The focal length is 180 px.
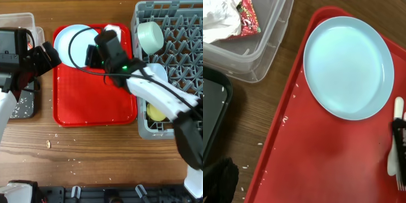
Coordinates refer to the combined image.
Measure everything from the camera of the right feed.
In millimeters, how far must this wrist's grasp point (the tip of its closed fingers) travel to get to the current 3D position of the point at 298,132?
205

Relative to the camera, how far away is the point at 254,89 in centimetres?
28.8

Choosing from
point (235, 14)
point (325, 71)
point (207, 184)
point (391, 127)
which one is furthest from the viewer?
point (391, 127)

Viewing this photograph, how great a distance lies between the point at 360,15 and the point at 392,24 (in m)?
0.087

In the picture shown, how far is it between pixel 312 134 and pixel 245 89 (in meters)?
0.125

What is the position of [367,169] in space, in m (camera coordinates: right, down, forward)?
(0.118, 0.127, 0.330)

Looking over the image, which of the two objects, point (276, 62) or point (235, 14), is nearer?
point (235, 14)

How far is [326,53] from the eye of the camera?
322 millimetres

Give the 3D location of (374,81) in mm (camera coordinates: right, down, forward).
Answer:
(138, -38, 348)

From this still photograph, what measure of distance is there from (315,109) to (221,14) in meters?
0.188

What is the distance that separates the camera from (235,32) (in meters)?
0.260

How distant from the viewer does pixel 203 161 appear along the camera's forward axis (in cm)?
25.2

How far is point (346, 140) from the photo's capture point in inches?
12.66

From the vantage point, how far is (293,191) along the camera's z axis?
0.942 feet

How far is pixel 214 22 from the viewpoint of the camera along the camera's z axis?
0.253 metres

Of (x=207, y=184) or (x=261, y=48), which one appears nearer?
(x=207, y=184)

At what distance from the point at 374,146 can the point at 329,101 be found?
0.129m

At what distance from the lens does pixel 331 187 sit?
1.005 feet

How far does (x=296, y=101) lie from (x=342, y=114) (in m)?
0.084

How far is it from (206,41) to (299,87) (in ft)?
0.462

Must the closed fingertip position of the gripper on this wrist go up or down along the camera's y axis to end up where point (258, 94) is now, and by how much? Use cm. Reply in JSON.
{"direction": "up", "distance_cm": 4.5}

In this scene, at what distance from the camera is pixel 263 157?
27.1 cm

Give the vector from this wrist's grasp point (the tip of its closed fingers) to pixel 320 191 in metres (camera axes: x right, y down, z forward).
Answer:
(0.017, 0.115, 0.206)

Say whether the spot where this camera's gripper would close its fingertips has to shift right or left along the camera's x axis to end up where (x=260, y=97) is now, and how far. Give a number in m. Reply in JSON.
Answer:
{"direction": "left", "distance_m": 0.076}

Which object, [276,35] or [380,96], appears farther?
[380,96]

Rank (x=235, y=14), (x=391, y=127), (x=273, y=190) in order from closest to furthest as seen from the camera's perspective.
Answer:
(x=235, y=14) < (x=273, y=190) < (x=391, y=127)

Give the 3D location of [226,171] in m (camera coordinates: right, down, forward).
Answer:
(-0.036, 0.033, 0.090)
